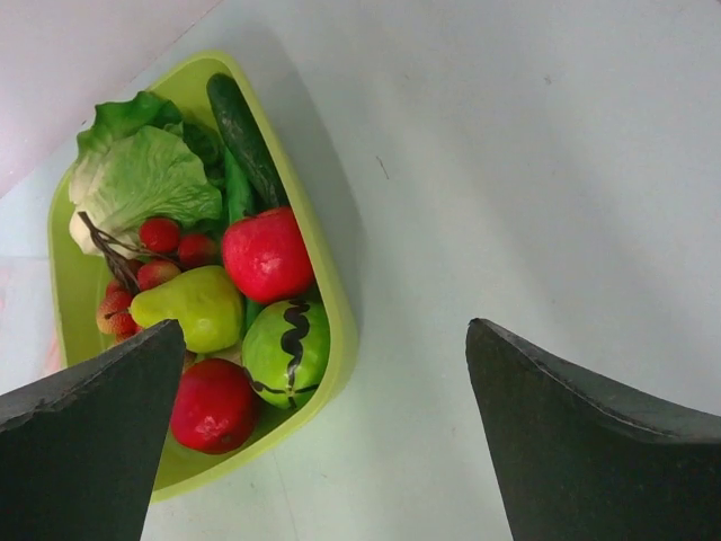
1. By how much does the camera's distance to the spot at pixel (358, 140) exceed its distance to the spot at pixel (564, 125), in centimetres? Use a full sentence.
The difference in camera distance, the spot at pixel (358, 140) minus the spot at pixel (564, 125), is 7.6 centimeters.
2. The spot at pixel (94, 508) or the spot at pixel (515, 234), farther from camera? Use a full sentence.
Between the spot at pixel (94, 508) and the spot at pixel (515, 234), the more distant from the lens is the spot at pixel (515, 234).
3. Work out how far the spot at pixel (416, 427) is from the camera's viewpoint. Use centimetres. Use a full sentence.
The range from the camera to the spot at pixel (416, 427) is 35.3 centimeters.
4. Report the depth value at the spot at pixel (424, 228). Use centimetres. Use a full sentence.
As far as I can tell, the spot at pixel (424, 228) is 38.3 centimeters from the camera.
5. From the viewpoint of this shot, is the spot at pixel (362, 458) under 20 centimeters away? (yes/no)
no
